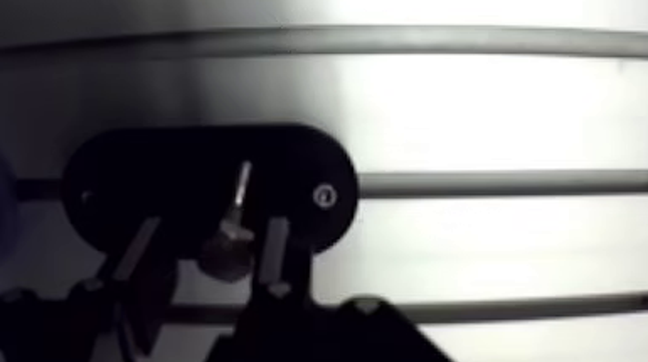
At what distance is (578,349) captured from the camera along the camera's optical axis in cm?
23.7

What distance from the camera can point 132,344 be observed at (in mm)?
144

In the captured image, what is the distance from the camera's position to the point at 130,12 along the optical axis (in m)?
0.206

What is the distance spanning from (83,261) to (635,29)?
219 millimetres

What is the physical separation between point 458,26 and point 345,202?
0.069m

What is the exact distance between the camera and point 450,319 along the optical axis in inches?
9.35

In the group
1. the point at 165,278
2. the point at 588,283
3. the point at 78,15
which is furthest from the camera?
the point at 588,283

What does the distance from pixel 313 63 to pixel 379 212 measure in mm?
56

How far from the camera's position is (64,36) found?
0.685 feet

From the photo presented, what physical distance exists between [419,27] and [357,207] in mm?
64

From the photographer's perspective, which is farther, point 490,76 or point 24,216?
point 24,216

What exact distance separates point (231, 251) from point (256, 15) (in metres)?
0.080

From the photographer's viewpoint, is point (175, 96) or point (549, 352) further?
point (549, 352)

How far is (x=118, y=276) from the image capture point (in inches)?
5.61

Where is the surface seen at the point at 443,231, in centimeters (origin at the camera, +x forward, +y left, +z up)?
(22.5, -4.2, -1.8)

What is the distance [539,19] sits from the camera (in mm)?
202

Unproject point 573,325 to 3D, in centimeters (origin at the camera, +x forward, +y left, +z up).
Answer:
(23.4, -9.7, -5.7)

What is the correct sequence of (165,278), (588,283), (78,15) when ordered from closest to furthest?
(165,278), (78,15), (588,283)

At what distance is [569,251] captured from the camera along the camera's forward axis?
225 millimetres

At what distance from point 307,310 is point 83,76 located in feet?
0.425

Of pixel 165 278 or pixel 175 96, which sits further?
pixel 175 96

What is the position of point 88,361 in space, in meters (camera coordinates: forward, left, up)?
(0.109, 0.043, -0.033)

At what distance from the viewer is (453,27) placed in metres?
0.211
